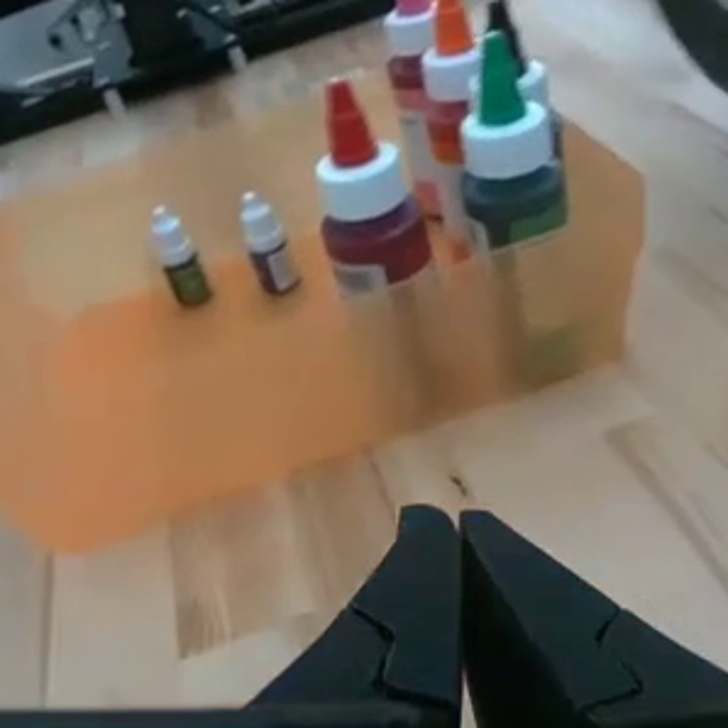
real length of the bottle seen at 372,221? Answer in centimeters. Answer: 6.3 cm
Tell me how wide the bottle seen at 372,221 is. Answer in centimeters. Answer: 2.6 cm
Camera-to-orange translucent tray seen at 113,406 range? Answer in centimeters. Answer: 24.6 cm
